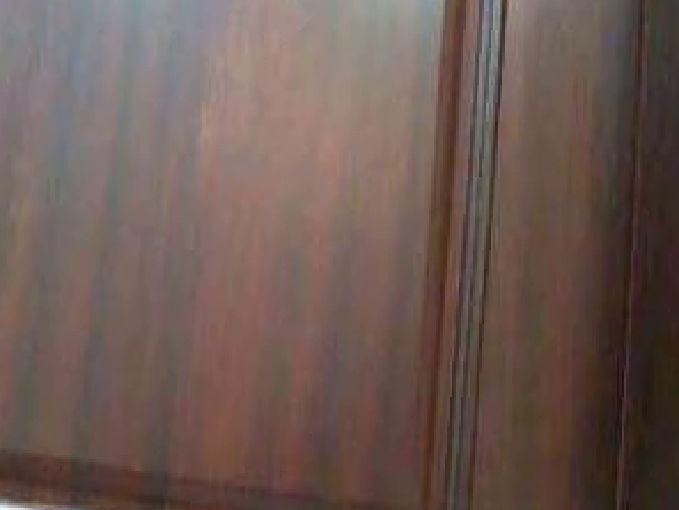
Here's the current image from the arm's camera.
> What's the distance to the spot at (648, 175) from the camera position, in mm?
approx. 588 mm
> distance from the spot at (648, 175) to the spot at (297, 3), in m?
approx. 0.283 m
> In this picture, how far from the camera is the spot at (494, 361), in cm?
approx. 57.3 cm
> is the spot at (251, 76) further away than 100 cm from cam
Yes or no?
no
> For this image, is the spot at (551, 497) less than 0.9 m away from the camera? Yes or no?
yes
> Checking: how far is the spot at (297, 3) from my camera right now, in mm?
approx. 595 mm
